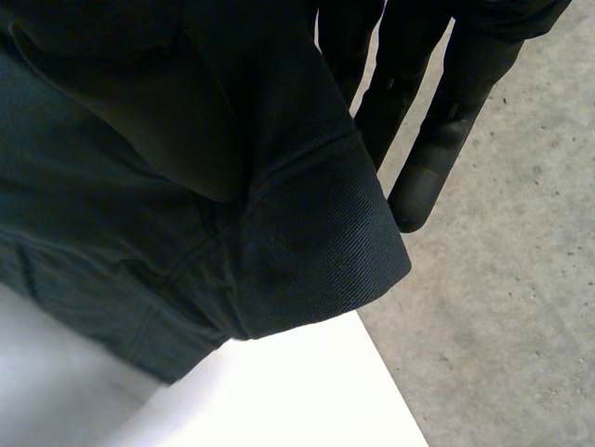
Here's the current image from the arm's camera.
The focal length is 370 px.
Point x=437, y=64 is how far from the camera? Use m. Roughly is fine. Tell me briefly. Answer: Point x=437, y=64 sits about 0.66 m away.
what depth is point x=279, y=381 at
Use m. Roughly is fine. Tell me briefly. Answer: 0.45 m or so.
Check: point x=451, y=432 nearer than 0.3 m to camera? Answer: No.
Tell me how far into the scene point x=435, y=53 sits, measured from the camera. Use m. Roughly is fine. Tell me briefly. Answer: It's about 0.67 m away.
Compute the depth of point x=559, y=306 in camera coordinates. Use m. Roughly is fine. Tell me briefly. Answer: Estimated at 0.57 m.
